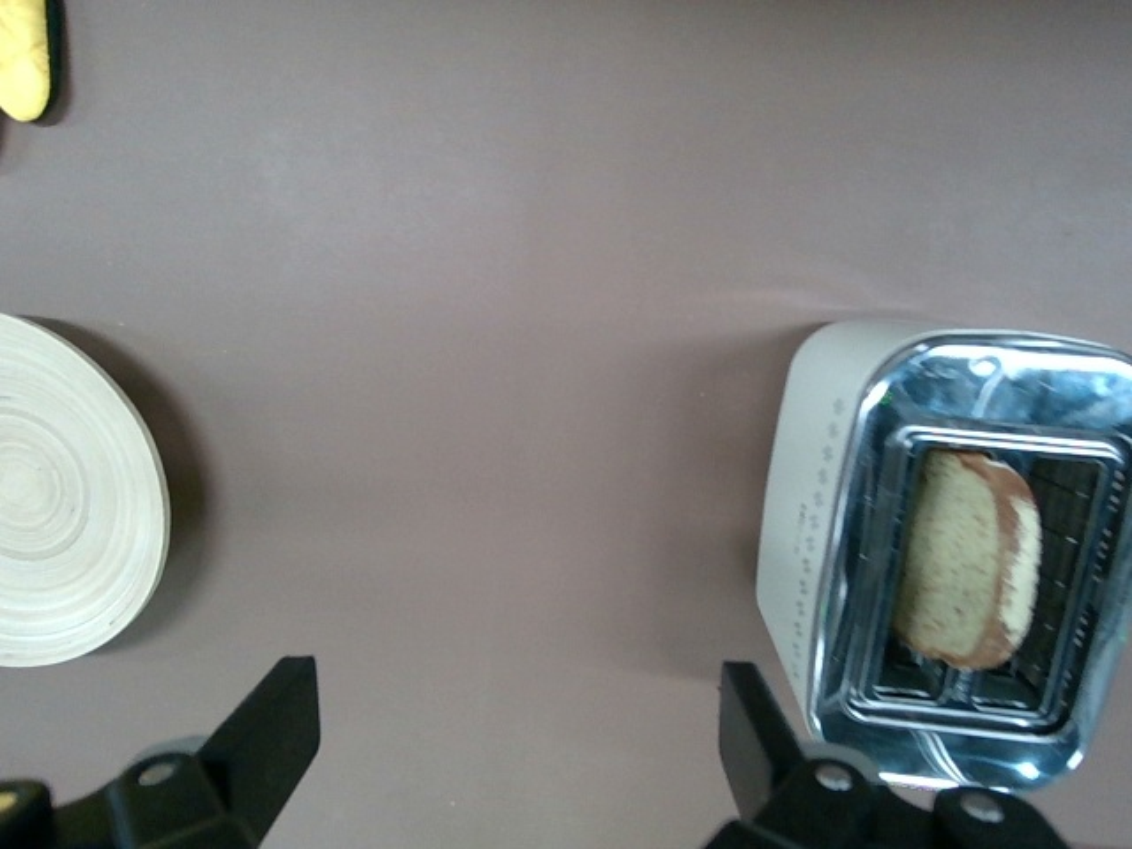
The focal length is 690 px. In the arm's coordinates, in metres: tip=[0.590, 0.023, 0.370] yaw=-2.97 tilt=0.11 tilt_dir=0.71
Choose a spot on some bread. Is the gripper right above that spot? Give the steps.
Bread: at (964, 558)
Where the gripper would land: (595, 423)
Offset right in the image ≈ 0.185 m
Offset up in the image ≈ -0.033 m
Image right, in the arm's axes = (cos(yaw), sin(yaw)) = (cos(-2.97), sin(-2.97)) = (-0.985, -0.171)
Image up, in the arm's axes = (-sin(yaw), cos(yaw)) = (0.171, -0.985)
Move = offset right × image right + offset up × image up = 0.185 × (-0.985, -0.171) + (-0.033) × (0.171, -0.985) = (-0.188, 0.001) m
Target = tip + move = (0.590, 0.023) + (-0.188, 0.001) = (0.402, 0.024) m
Distance to move = √((-0.188)² + 0.001²) = 0.188 m
Lined up (within 0.02 m)? 0.188 ≥ 0.02, so no
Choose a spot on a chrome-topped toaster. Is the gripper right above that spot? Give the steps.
Chrome-topped toaster: at (805, 533)
Where the gripper would land: (595, 423)
Offset right in the image ≈ 0.127 m
Offset up in the image ≈ -0.044 m
Image right, in the arm's axes = (cos(yaw), sin(yaw)) = (cos(-2.97), sin(-2.97)) = (-0.985, -0.171)
Image up, in the arm's axes = (-sin(yaw), cos(yaw)) = (0.171, -0.985)
Move = offset right × image right + offset up × image up = 0.127 × (-0.985, -0.171) + (-0.044) × (0.171, -0.985) = (-0.133, 0.022) m
Target = tip + move = (0.590, 0.023) + (-0.133, 0.022) = (0.457, 0.045) m
Distance to move = √((-0.133)² + 0.022²) = 0.135 m
Lined up (within 0.02 m)? 0.135 ≥ 0.02, so no
